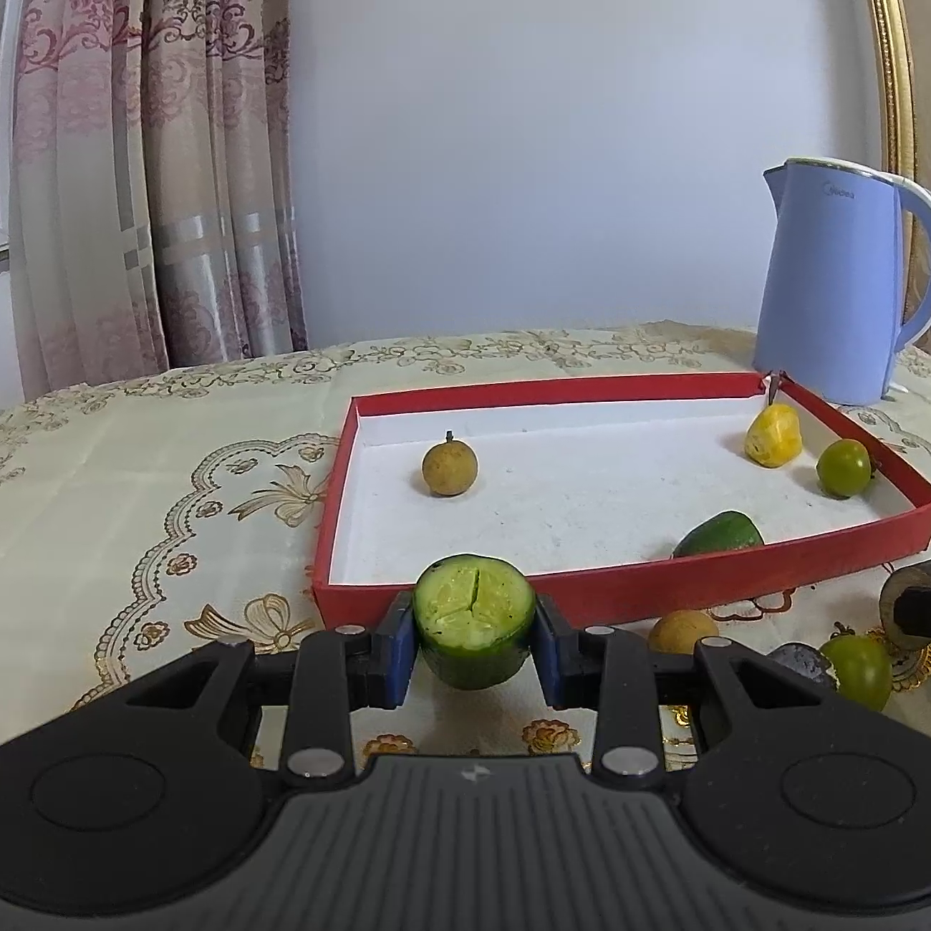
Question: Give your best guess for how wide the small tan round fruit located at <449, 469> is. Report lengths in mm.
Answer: 31 mm

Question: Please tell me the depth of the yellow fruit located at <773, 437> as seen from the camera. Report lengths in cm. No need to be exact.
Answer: 30 cm

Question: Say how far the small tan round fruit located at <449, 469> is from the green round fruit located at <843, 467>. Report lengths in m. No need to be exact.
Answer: 0.23 m

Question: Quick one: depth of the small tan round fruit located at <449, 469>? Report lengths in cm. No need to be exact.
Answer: 28 cm

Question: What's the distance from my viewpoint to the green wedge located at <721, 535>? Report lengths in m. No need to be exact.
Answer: 0.21 m

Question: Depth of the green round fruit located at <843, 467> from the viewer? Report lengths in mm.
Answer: 265 mm

